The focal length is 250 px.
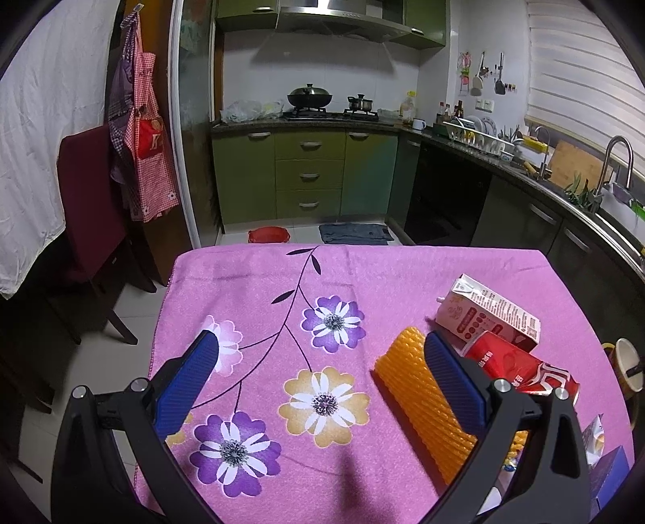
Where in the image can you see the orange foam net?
[419, 407]

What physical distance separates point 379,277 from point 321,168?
1462 millimetres

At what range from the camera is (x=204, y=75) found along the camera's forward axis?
1087 mm

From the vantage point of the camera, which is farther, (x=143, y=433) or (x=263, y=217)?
(x=263, y=217)

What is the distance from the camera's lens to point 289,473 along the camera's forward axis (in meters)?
0.131

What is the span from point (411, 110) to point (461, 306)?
2.342m

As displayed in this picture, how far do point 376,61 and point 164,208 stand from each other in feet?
6.695

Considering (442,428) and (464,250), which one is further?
(464,250)

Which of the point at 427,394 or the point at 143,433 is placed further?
the point at 427,394

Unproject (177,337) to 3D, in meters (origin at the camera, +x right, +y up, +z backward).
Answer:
(-0.148, -0.076, -0.218)

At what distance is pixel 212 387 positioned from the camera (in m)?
0.183

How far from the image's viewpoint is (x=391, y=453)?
144 millimetres

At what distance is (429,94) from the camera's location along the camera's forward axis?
5.396 feet

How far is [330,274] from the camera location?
29.0cm

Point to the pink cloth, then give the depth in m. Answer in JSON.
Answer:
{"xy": [258, 290], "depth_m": 0.271}

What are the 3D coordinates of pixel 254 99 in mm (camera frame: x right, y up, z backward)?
(-529, 1322, -1625)

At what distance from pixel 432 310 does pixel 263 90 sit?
6.739 ft

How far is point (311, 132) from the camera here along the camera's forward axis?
4.692ft

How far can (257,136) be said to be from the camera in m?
1.375
